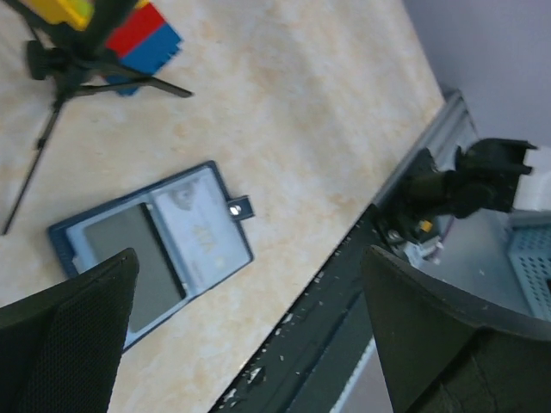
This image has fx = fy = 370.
(1) How far from the camera would you say the surface at (242, 26) is in centimetres?
Solution: 39.3
(2) What's the depth of the surface at (520, 227) in this frame in centimetres?
Solution: 81.9
(3) What's the length of the vector from the surface at (542, 44) to the surface at (509, 206) in centimetres?
Solution: 34.8
(4) what depth is the surface at (509, 206) at
[centimetres]
Solution: 45.1
(5) closest to cam between the surface at (261, 286) and the surface at (430, 212)?
Solution: surface at (261, 286)
(6) Is the surface at (151, 396) more in the foreground than the surface at (542, 44)? (yes/no)
Solution: Yes
(7) Estimate the distance that separates the surface at (151, 396) and the surface at (430, 212). [centimetres]
Solution: 41.6
(8) how far is the surface at (261, 286) from the surface at (242, 26) in real life
[centimetres]
Solution: 27.4
